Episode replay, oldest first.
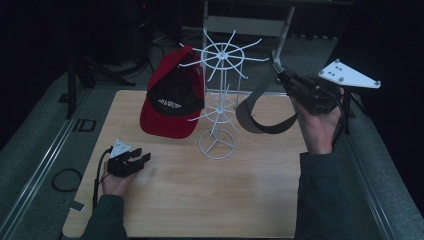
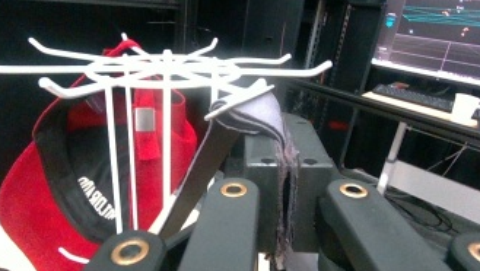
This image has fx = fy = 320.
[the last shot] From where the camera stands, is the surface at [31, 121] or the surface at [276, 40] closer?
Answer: The surface at [31, 121]
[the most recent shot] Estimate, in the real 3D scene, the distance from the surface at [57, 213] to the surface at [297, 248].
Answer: 0.381 m
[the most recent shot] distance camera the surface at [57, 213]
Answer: 0.380 m
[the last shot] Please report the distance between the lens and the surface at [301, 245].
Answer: 0.084 m
